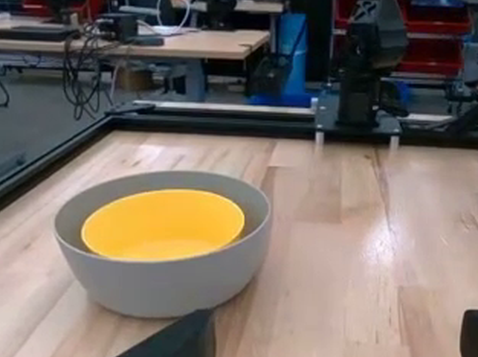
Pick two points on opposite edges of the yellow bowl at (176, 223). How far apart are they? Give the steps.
Physical span ≈ 12.1 cm
Opposite edges: (84, 225), (243, 225)
Apparent span = 243 - 84 = 159 px
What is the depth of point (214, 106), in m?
0.823
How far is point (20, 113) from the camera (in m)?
3.685
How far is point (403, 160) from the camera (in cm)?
66.7
